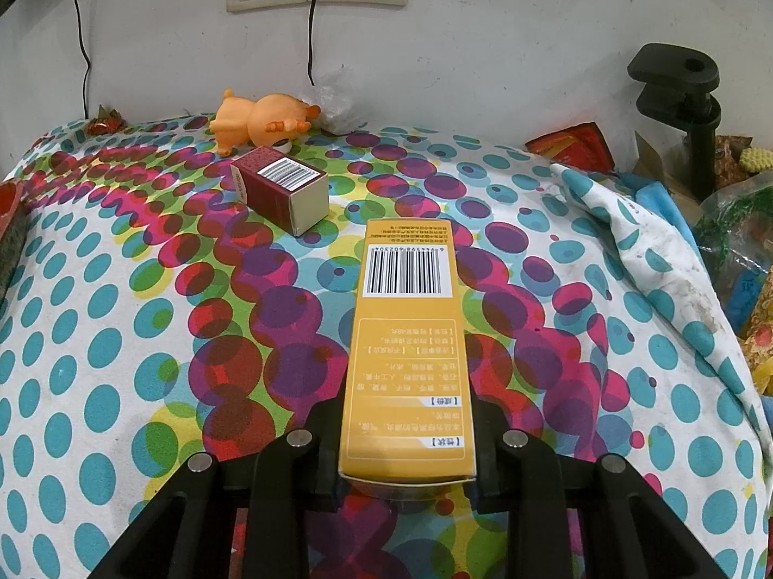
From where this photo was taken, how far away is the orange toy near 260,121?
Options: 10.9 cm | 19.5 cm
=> 19.5 cm
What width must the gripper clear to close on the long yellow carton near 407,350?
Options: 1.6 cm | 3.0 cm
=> 3.0 cm
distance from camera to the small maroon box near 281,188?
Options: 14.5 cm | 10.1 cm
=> 14.5 cm
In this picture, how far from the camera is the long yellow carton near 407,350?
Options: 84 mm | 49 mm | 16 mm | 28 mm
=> 84 mm
